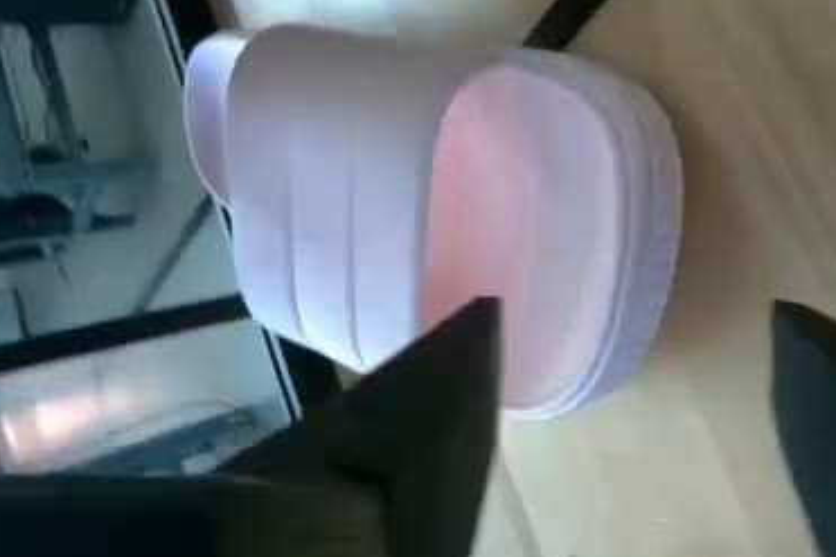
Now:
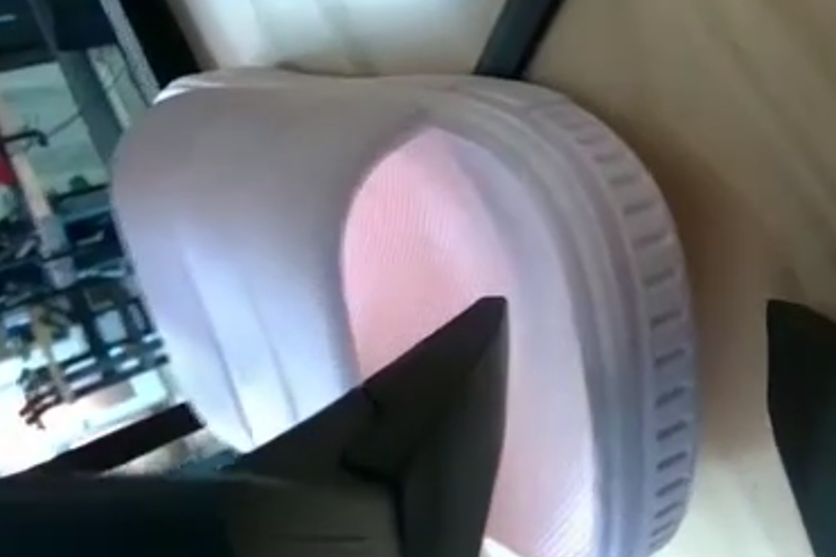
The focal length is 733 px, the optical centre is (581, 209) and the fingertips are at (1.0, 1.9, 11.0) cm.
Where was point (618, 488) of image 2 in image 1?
[617, 328]
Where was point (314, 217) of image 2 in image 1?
[416, 122]
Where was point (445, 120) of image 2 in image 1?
[518, 62]
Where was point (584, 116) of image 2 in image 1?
[625, 77]
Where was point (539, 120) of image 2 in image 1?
[594, 70]
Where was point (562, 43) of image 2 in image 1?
[597, 32]
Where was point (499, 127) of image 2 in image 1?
[564, 70]
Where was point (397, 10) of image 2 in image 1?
[445, 7]
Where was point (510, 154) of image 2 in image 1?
[575, 87]
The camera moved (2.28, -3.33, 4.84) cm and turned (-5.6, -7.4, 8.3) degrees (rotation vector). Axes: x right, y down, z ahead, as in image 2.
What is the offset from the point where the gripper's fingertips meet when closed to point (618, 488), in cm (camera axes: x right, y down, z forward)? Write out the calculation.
In image 1: (617, 328)
Lens distortion: small
With the camera's turn undone = (617, 328) rotated by (5.6, 7.4, -8.3) degrees = (724, 244)
Disparity in y = 244 - 488 = -244 px
Pixels from centre = 244 - 209 = 35 px
Depth = (focal length * move down - pixels from centre * move ahead) / disparity = (733 * (-3.33) - 35 * 4.84) / (-244) = (-2440.89 - 169.4) / (-244) = -2610.29 / (-244) = 10.7 cm
Right of the camera = (x - centre x) * depth / focal length = (618 - 581) * 10.7 / 733 = 0.5 cm
Down from the camera = (y - centre y) * depth / focal length = (488 - 209) * 10.7 / 733 = 4.1 cm
Offset = (right, down, depth) - fingertips = (0.5, 4.1, 10.7) - (1.0, 1.9, 11.0) = (-0.5, 2.2, -0.3) cm
Would the fingertips close on that exact spot? no
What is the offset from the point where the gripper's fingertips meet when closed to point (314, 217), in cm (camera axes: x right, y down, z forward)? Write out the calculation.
In image 1: (416, 122)
Lens distortion: small
With the camera's turn undone = (416, 122) rotated by (5.6, 7.4, -8.3) degrees = (495, 69)
Disparity in x = 495 - 314 = 181 px
Pixels from centre = 495 - 581 = -86 px
Depth = (focal length * move right - pixels from centre * move ahead) / disparity = (733 * 2.28 - (-86) * 4.84) / 181 = (1671.24 - (-416.24)) / 181 = 2087.48 / 181 = 11.5 cm
Right of the camera = (x - centre x) * depth / focal length = (314 - 581) * 11.5 / 733 = -4.2 cm
Down from the camera = (y - centre y) * depth / focal length = (217 - 209) * 11.5 / 733 = 0.1 cm
Offset = (right, down, depth) - fingertips = (-4.2, 0.1, 11.5) - (1.0, 1.9, 11.0) = (-5.2, -1.8, 0.5) cm
Would the fingertips close on that exact spot? no
